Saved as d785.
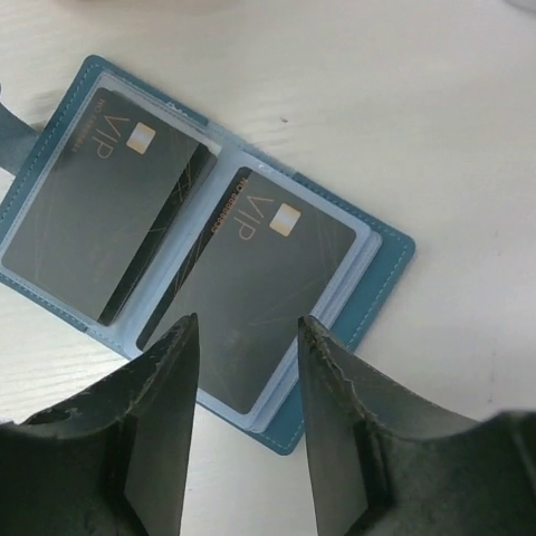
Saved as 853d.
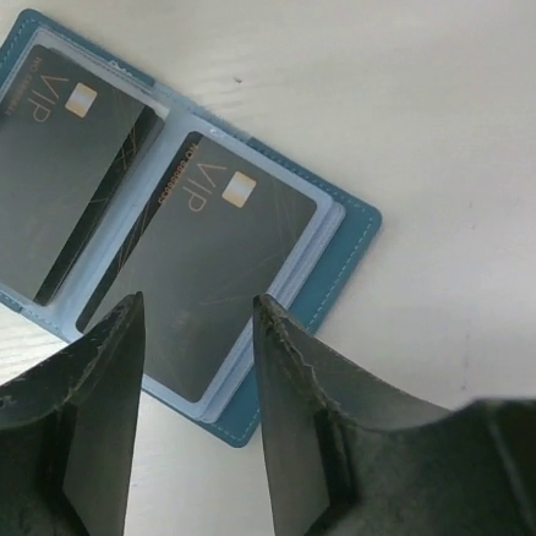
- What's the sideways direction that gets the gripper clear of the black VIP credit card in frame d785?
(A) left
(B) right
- (B)
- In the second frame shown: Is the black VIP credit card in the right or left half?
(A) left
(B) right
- (A)
